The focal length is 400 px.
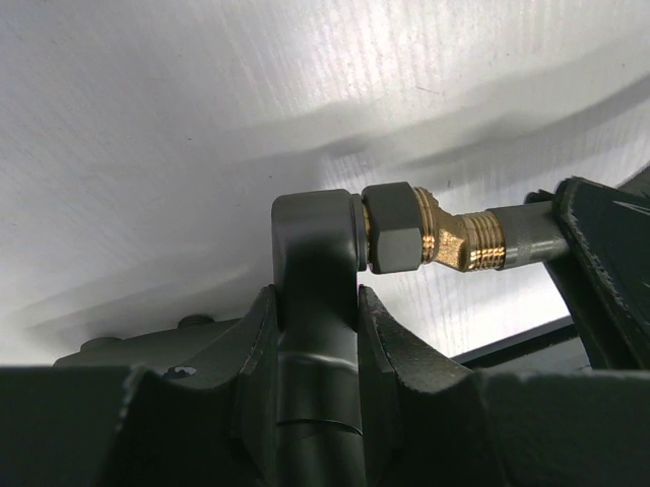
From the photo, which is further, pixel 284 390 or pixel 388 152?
pixel 388 152

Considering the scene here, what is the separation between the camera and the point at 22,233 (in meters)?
0.139

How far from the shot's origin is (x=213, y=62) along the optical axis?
11.2 centimetres

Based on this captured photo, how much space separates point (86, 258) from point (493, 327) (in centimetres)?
23.7

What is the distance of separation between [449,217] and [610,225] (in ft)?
0.159

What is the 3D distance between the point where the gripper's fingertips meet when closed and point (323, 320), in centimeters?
2.5

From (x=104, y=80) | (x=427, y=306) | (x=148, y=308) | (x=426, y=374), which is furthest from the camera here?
(x=427, y=306)

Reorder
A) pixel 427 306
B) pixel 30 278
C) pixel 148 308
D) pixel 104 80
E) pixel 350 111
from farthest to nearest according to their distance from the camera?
pixel 427 306
pixel 148 308
pixel 30 278
pixel 350 111
pixel 104 80

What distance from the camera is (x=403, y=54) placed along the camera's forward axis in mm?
121

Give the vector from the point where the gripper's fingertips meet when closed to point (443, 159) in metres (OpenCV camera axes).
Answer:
(0.046, -0.052, 0.005)

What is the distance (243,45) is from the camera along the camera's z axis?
11.0cm

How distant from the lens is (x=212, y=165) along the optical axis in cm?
13.5

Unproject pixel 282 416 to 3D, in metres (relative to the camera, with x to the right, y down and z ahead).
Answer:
(-0.013, 0.049, 0.116)

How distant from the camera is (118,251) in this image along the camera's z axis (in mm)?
154

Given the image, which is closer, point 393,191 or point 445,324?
point 393,191

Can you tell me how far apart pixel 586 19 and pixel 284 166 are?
0.354ft

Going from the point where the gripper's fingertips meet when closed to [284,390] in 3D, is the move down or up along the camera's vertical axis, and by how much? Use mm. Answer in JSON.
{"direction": "down", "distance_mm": 25}

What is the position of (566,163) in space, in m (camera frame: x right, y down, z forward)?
(0.102, -0.037, 0.169)

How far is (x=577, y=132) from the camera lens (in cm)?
15.7

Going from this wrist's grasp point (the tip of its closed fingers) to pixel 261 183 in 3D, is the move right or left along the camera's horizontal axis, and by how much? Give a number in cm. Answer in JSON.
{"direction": "left", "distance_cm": 2.2}

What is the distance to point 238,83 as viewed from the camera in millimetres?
117

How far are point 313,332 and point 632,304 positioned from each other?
0.304 feet

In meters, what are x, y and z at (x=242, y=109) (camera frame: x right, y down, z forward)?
(-0.027, -0.044, 0.123)

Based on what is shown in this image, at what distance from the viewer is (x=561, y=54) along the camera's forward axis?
0.132 m

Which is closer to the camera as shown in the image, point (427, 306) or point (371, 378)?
point (371, 378)

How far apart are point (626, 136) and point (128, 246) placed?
20.7 cm

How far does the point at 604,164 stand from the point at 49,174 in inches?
8.54
